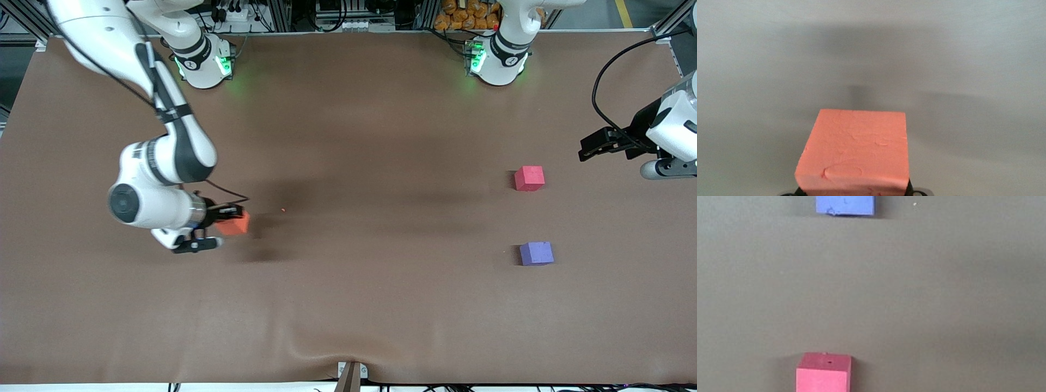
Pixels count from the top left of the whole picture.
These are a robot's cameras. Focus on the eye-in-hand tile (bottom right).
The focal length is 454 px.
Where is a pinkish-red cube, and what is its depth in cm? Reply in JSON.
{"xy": [823, 384], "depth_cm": 53.5}
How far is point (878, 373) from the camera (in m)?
0.59
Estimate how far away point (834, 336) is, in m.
0.58
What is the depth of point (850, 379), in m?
0.58
